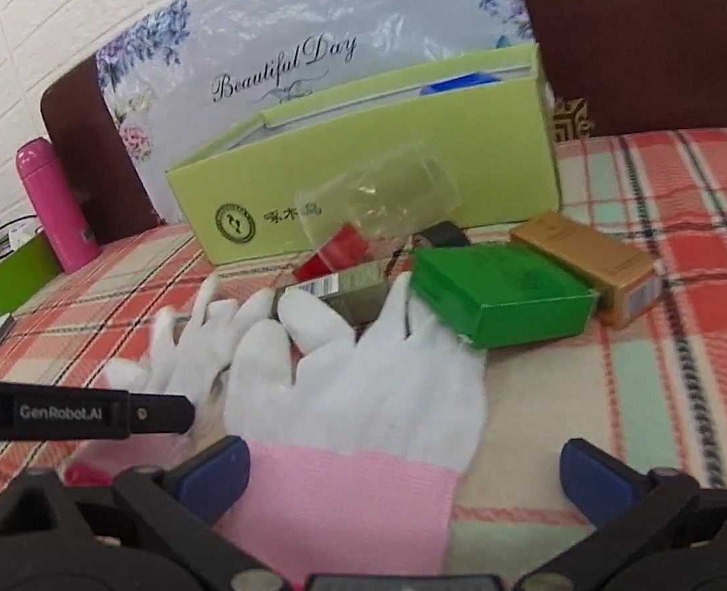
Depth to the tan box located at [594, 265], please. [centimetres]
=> 20.1 cm
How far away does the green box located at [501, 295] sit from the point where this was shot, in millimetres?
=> 188 mm
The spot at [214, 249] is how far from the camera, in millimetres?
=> 384 mm
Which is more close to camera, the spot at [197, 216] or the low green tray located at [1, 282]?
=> the spot at [197, 216]
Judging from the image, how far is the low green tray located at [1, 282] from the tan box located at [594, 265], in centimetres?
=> 68.7 cm
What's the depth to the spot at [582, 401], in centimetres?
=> 17.1 cm
